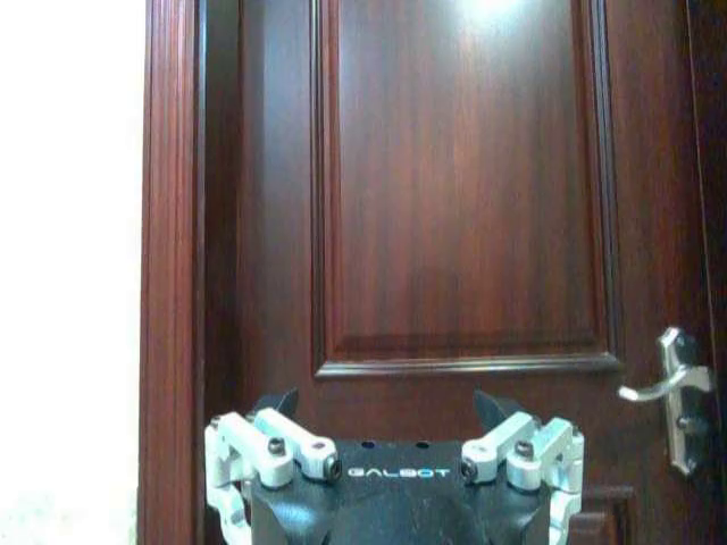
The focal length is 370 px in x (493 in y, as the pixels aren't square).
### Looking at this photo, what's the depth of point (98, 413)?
47.7 centimeters

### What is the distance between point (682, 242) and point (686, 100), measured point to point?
15.1 centimeters

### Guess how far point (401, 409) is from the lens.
53.5 centimeters

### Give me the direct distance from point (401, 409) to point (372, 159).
28.1 centimeters

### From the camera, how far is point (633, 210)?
52.4 centimeters

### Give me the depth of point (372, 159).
56.4 centimeters

